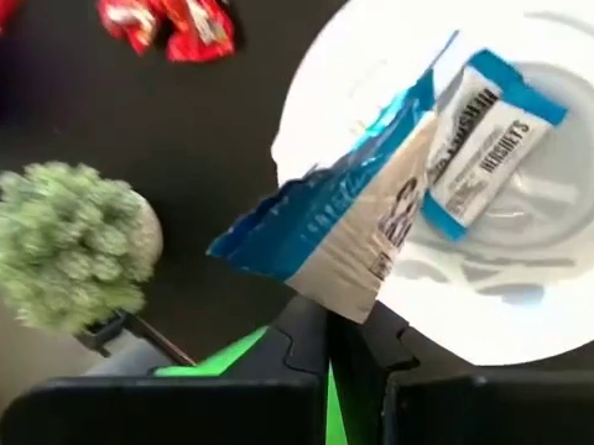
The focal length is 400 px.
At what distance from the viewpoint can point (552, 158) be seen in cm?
21.6

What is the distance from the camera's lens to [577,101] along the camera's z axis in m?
0.205

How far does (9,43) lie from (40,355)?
256.6cm

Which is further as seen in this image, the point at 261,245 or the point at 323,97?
the point at 323,97

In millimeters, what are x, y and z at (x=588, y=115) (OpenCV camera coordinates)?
(150, -55, 204)

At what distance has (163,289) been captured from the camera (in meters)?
0.435

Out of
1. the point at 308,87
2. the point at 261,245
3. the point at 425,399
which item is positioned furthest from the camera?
the point at 308,87

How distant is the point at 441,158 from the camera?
233 mm

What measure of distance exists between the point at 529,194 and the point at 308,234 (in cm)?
20.0

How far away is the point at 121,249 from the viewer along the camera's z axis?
31.5cm

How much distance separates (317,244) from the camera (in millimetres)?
72

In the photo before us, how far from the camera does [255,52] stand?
0.303 m

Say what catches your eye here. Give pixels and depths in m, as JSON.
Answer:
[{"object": "blue-and-white candy", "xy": [350, 231], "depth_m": 0.074}]

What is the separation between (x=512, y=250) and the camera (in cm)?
22.2

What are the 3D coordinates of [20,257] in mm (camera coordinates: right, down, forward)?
(-213, 27, 302)

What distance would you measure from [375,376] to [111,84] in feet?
1.335

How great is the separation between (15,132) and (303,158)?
462 mm

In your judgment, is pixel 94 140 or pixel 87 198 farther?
pixel 94 140
